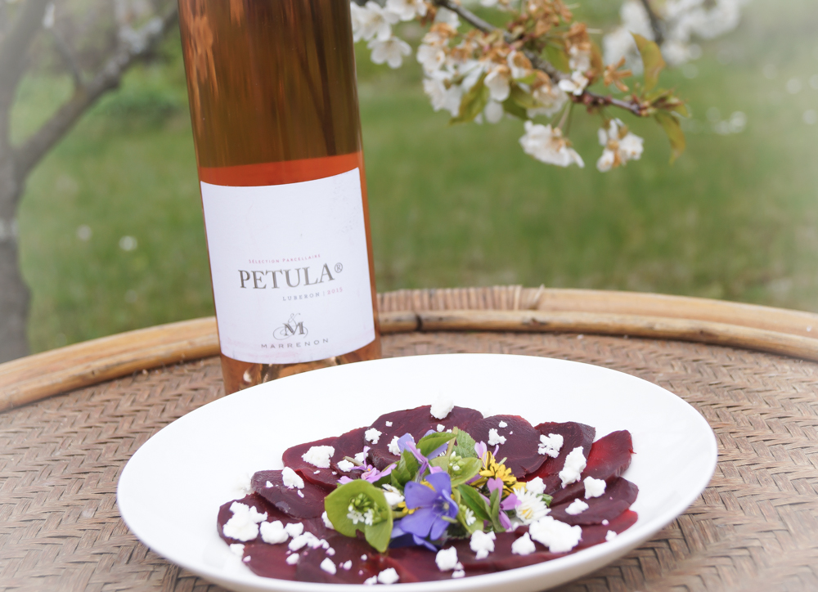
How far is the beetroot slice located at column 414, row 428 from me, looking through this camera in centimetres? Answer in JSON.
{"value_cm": 51.6}
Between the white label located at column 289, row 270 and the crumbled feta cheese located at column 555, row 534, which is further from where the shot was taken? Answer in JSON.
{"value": "white label"}
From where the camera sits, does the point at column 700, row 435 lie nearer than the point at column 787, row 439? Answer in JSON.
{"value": true}
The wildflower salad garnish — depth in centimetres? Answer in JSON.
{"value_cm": 42.9}
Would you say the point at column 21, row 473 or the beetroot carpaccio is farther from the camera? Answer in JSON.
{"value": "point at column 21, row 473"}
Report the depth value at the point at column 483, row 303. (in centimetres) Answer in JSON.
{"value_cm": 75.9}
